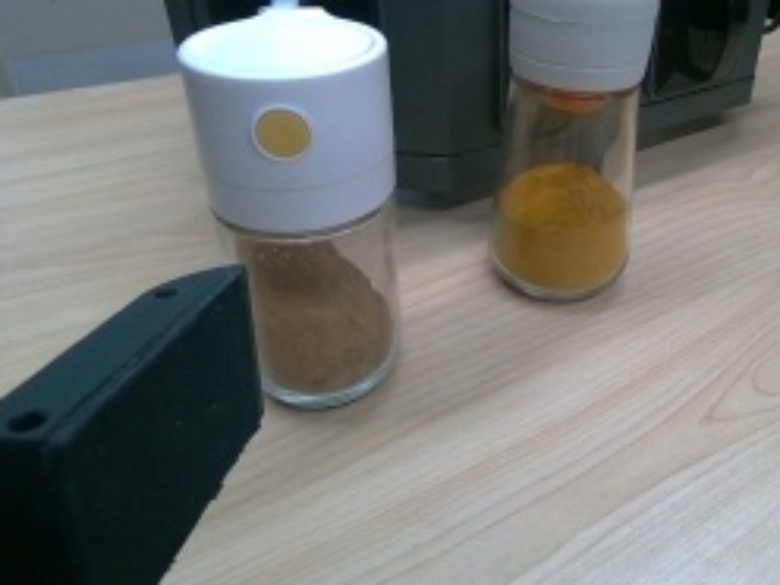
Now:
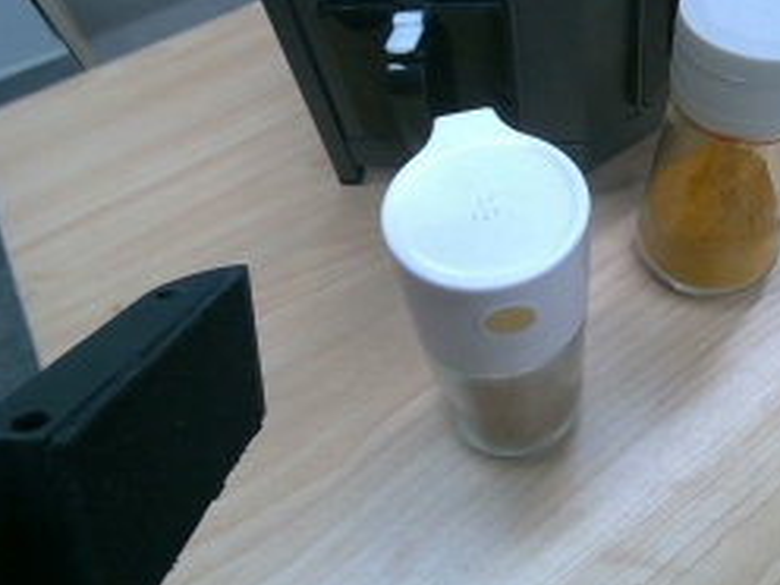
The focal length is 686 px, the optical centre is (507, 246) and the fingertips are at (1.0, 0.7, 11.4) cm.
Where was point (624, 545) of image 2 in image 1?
[413, 504]
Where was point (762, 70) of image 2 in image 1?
[578, 8]
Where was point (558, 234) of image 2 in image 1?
[350, 56]
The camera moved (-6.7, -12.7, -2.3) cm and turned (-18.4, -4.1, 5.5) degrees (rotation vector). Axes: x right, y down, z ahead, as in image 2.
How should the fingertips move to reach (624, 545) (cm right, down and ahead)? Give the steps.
Match in image 1: (413, 504)
Lens distortion: small
Without the rotation = (413, 504) rotated by (18.4, 4.1, -5.5) degrees = (481, 277)
Disparity in y = 277 - 545 = -268 px
Pixels from centre = 277 - 246 = 31 px
Depth = (focal length × move down - pixels from centre × move ahead) / disparity = (686 × (-12.7) - 31 × (-2.3)) / (-268) = (-8712.2 - (-71.3)) / (-268) = -8640.9 / (-268) = 32.2 cm
Right of the camera = (x - centre x) × depth / focal length = (624 - 507) × 32.2 / 686 = 5.5 cm
Down from the camera = (y - centre y) × depth / focal length = (545 - 246) × 32.2 / 686 = 14.0 cm
Offset = (right, down, depth) - fingertips = (5.5, 14.0, 32.2) - (1.0, 0.7, 11.4) = (4.5, 13.3, 20.8) cm
Between the fingers? no
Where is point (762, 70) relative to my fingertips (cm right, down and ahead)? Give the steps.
Match in image 1: (578, 8)
Lens distortion: small
Without the rotation = (578, 8) rotated by (18.4, 4.1, -5.5) degrees = (607, -295)
Disparity in y = -295 - 70 = -365 px
Pixels from centre = -295 - 246 = -541 px
Depth = (focal length × move down - pixels from centre × move ahead) / disparity = (686 × (-12.7) - (-541) × (-2.3)) / (-365) = (-8712.2 - 1244.3) / (-365) = -9956.5 / (-365) = 27.3 cm
Right of the camera = (x - centre x) × depth / focal length = (762 - 507) × 27.3 / 686 = 10.1 cm
Down from the camera = (y - centre y) × depth / focal length = (70 - 246) × 27.3 / 686 = -7.0 cm
Offset = (right, down, depth) - fingertips = (10.1, -7.0, 27.3) - (1.0, 0.7, 11.4) = (9.1, -7.7, 15.9) cm
Between the fingers? no
